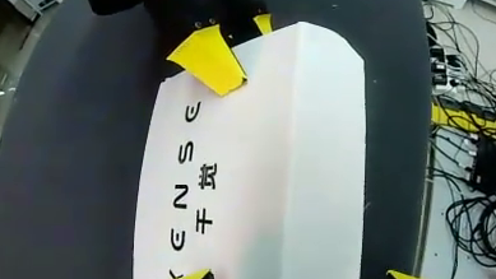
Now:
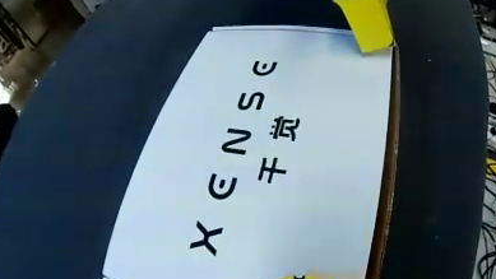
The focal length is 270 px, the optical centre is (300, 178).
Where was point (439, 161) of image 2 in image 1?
[380, 186]
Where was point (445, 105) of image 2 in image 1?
[387, 130]
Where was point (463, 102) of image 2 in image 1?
[404, 125]
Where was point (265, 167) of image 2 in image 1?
moved
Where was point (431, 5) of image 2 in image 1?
[379, 11]
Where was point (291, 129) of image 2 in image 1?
moved
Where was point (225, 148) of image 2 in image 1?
moved
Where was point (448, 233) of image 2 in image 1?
[388, 244]
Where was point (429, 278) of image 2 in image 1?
[375, 278]
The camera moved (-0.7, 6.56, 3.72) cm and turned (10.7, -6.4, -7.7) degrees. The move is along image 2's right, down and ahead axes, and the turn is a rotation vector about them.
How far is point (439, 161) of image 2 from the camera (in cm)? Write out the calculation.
In image 1: (380, 186)
Lens distortion: too large to triangulate
Depth ≈ 15.8 cm
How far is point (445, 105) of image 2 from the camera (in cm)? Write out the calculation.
In image 1: (387, 130)
Lens distortion: too large to triangulate
Depth ≈ 17.3 cm
